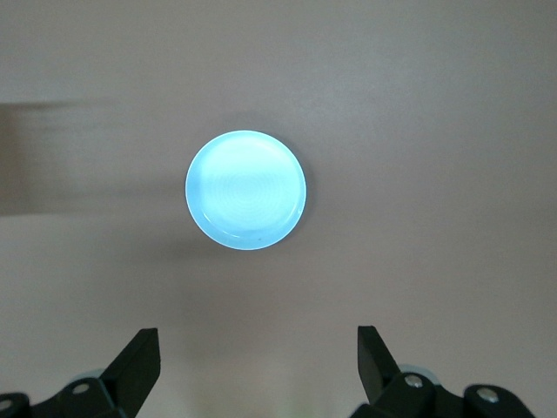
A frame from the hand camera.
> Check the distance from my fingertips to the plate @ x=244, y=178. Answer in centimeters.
38.0 cm
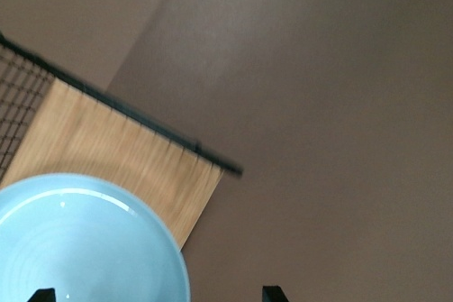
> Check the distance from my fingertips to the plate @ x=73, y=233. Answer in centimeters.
12.5 cm
